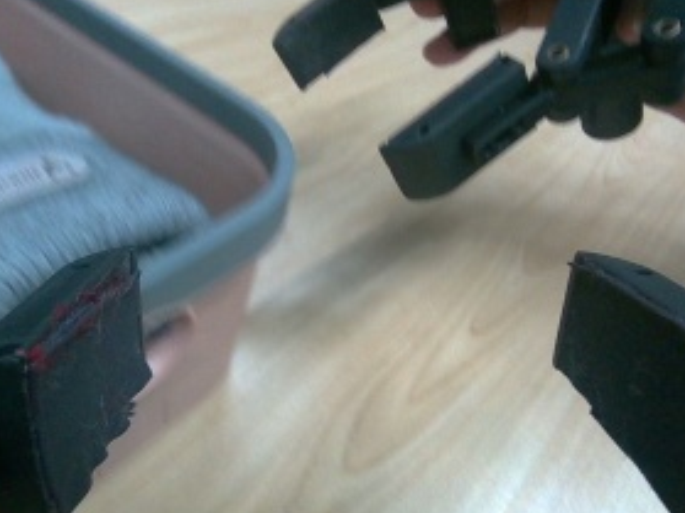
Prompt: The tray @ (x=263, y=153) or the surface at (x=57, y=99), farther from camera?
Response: The surface at (x=57, y=99).

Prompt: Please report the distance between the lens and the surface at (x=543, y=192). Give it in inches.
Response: 13.1 in.

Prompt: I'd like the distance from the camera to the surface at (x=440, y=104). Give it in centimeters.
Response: 14.0 cm.

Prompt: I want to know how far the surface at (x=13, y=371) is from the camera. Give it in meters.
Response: 0.058 m.

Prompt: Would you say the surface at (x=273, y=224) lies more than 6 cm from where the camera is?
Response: Yep.

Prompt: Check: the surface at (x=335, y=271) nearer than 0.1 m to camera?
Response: Nope.

